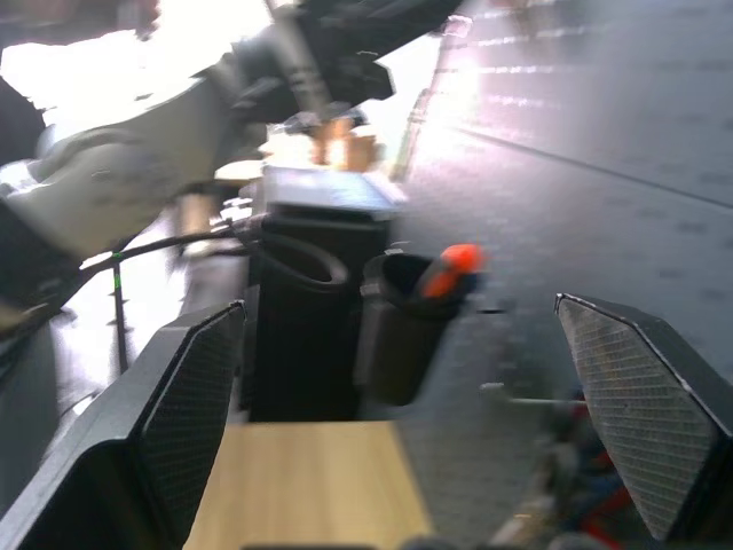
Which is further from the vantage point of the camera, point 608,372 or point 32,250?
point 32,250

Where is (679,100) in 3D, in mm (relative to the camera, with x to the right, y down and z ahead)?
(162, -89, 228)

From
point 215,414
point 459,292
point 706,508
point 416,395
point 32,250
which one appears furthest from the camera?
point 416,395

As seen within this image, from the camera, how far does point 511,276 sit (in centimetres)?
35.9

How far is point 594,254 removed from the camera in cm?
27.5

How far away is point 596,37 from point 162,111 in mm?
263

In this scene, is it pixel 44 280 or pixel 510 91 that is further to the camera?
pixel 510 91

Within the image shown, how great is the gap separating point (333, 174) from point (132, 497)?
0.89m

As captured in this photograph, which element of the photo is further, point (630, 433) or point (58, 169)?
point (58, 169)

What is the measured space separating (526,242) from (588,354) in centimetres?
26.5

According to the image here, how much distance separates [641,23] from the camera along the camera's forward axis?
0.25 metres

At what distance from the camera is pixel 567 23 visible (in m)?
0.31

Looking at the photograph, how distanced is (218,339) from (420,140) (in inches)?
21.42

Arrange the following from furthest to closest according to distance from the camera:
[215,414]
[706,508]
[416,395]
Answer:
[416,395] → [215,414] → [706,508]

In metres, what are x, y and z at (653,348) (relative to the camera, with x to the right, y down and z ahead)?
(0.048, 0.012, 0.073)

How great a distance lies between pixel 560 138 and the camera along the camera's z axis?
1.025ft

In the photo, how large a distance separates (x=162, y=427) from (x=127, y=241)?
7.39 inches

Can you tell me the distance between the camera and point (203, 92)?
231 millimetres

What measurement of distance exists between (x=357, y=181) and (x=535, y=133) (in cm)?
58.2

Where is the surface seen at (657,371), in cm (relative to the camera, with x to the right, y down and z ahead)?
(4.7, 1.5, 7.1)

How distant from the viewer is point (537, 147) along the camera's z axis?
337 mm

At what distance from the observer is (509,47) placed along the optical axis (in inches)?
15.02

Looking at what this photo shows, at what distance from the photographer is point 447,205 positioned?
492mm
